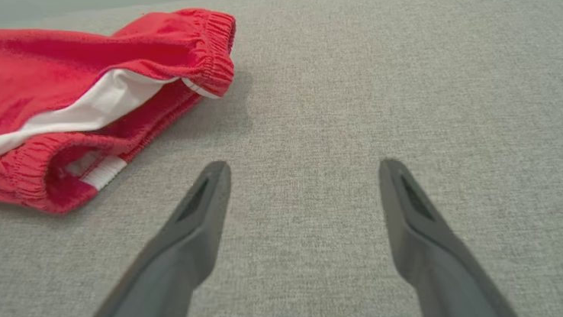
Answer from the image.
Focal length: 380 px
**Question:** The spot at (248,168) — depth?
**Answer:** 8.3 inches

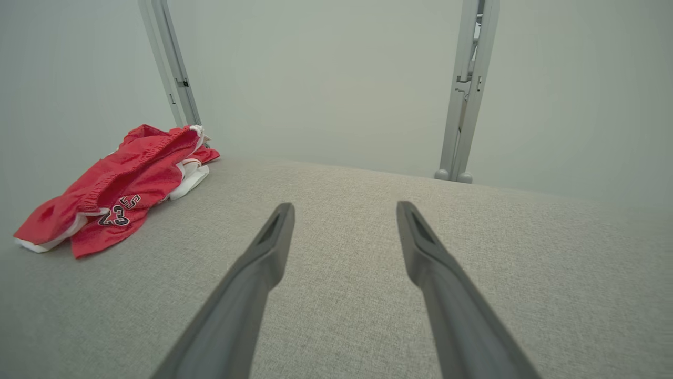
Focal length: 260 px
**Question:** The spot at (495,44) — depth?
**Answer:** 23.6 inches

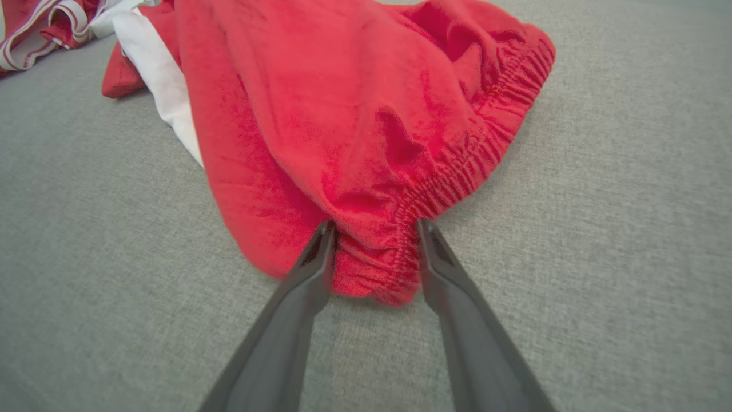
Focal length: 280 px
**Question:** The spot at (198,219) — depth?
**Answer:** 5.4 inches

